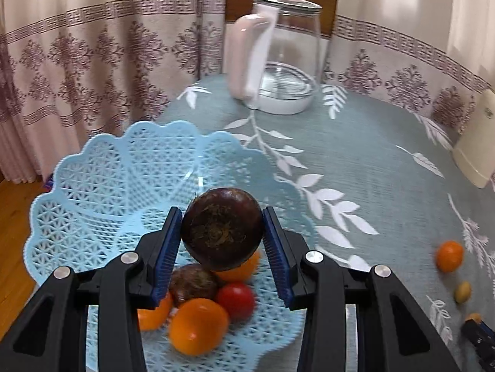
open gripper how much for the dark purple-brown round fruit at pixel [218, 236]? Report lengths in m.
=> 0.043 m
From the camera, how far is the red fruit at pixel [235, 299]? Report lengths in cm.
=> 13.8 cm
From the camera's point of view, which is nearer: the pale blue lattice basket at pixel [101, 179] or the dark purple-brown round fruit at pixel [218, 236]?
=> the dark purple-brown round fruit
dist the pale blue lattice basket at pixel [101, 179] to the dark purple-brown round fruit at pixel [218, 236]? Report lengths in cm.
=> 13.9 cm
